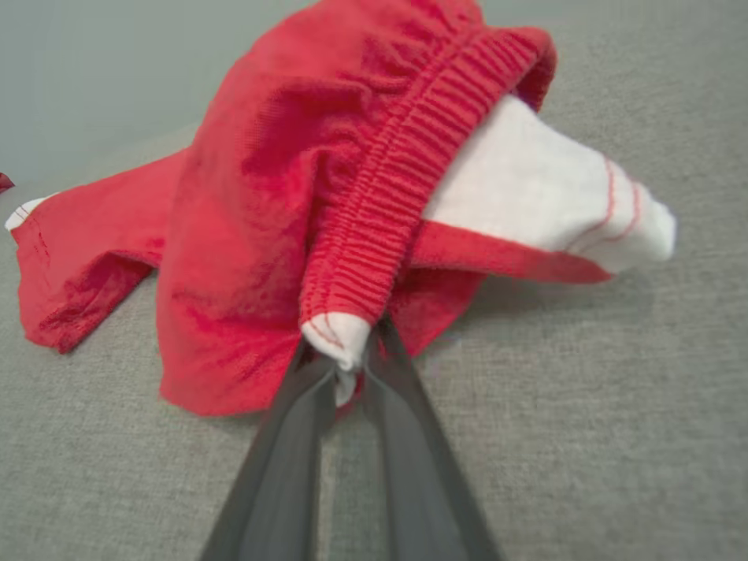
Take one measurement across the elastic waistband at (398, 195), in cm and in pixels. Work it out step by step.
Actual size ≈ 9.1 cm
Opposite edges: (304, 321), (527, 27)
Size in the image = √((527 - 304)² + (321 - 27)²) = 369 px
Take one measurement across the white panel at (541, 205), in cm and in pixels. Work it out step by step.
Actual size ≈ 5.0 cm
Opposite edges: (460, 151), (633, 266)
Size in the image = √((633 - 460)² + (266 - 151)²) = 208 px
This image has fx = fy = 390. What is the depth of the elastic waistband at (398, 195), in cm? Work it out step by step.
Depth = focal length · actual size / size in the image = 390 · 9.1 / 369 = 9.6 cm
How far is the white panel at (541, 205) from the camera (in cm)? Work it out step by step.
Depth = focal length · actual size / size in the image = 390 · 5.0 / 208 = 9.4 cm
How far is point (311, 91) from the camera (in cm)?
8.7
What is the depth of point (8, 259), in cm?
26.4
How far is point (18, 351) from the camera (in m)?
0.187
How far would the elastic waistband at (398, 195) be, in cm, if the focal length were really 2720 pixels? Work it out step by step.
Depth = focal length · actual size / size in the image = 2720 · 9.1 / 369 = 67.1 cm
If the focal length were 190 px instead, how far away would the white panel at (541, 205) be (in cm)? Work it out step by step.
Depth = focal length · actual size / size in the image = 190 · 5.0 / 208 = 4.6 cm
